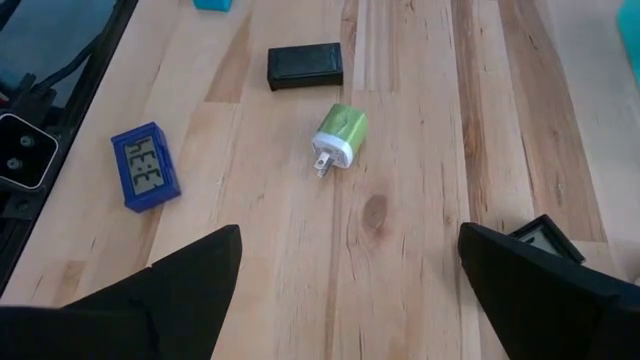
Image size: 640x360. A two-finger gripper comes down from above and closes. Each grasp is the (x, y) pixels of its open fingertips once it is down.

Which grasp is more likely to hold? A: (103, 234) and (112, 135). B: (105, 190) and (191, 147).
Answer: B

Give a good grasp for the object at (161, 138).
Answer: [[112, 184], [185, 154]]

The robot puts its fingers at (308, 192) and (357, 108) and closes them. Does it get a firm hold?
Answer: Yes

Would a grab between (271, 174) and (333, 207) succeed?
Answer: No

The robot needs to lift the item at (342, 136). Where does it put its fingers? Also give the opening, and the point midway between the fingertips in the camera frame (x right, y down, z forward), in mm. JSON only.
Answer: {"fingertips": [[307, 137], [370, 162]], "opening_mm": 52, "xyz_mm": [9, -23, 243]}

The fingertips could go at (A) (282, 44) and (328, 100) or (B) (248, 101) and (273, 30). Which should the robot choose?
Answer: A

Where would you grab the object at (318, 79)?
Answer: [[257, 75], [353, 66]]

